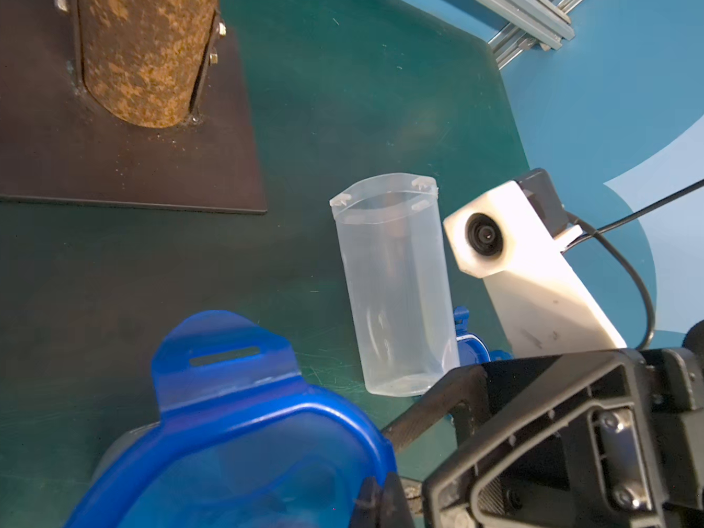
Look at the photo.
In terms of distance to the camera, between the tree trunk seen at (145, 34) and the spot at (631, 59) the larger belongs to the spot at (631, 59).
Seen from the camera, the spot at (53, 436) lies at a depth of 16.1 cm.
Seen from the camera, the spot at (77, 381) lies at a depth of 17.0 cm.
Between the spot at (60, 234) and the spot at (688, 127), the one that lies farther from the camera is the spot at (688, 127).
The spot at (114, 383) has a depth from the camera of 17.6 cm.
